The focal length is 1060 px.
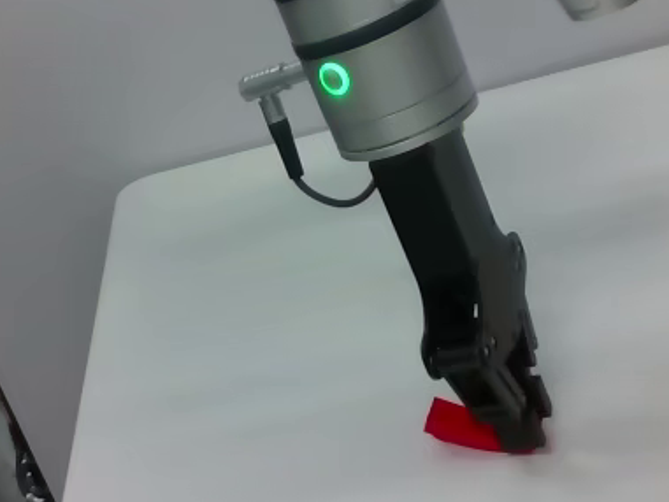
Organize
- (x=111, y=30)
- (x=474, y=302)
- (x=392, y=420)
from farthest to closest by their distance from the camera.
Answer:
(x=111, y=30), (x=392, y=420), (x=474, y=302)

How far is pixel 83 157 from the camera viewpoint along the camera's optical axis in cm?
79.2

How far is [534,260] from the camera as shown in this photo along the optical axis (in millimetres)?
584

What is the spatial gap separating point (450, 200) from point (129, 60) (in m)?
0.41

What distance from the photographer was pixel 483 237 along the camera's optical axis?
1.405 ft

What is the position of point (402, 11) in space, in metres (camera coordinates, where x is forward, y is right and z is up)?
(0.379, 0.024, 0.086)

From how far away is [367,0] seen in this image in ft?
1.23

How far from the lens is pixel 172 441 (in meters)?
0.53

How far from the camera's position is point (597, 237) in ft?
1.94

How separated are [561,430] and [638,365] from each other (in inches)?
2.10

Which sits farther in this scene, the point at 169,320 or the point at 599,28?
the point at 599,28

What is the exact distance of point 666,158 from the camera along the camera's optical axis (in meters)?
0.65

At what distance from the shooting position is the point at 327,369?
54.4 centimetres

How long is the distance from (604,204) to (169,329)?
261 mm

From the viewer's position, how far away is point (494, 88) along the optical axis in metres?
0.80

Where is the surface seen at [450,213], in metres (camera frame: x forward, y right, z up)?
(0.416, 0.045, 0.015)

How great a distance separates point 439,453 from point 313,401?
79mm

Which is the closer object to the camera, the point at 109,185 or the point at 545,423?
the point at 545,423

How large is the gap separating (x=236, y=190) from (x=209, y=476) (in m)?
0.29

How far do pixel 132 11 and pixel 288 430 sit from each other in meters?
0.36

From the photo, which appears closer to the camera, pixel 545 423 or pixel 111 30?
pixel 545 423

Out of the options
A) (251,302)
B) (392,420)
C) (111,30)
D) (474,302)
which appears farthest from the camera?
(111,30)

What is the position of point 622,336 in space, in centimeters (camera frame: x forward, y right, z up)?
(51.4, 13.6, -4.0)
